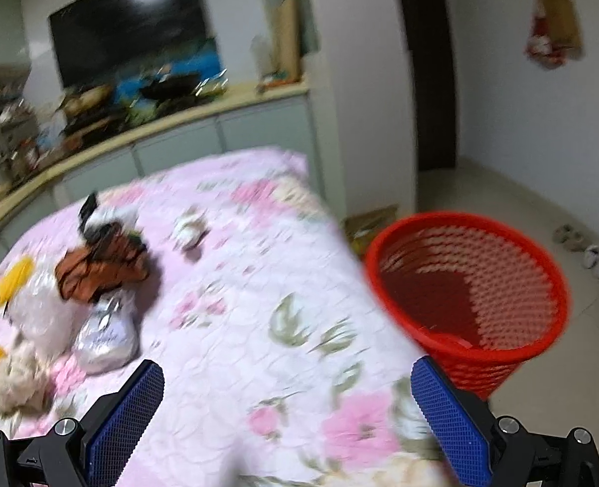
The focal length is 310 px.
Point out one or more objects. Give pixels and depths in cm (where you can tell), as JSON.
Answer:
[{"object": "red mesh basket", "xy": [466, 288]}, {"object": "silver foil packet", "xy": [107, 339], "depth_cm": 18.3}]

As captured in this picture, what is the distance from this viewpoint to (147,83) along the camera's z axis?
1119 millimetres

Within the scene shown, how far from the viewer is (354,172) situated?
1.106 meters

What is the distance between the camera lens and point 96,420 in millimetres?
60

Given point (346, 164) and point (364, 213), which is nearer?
point (346, 164)

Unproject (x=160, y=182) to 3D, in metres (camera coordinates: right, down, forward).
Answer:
(-0.269, -0.125, 0.551)

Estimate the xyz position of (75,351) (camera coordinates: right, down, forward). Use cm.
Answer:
(-16.9, 7.6, 17.5)

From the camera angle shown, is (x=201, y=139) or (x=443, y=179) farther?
(x=443, y=179)

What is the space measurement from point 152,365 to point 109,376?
130 mm

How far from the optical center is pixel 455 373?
0.190m

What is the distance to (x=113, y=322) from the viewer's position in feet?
0.630

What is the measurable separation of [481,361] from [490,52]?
2.200 metres

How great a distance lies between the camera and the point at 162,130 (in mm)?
1077

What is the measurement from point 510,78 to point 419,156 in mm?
956

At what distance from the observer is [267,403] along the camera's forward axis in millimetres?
152

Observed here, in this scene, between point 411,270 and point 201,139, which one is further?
point 201,139

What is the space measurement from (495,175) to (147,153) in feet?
7.150

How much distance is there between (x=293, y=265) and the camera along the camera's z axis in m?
0.256
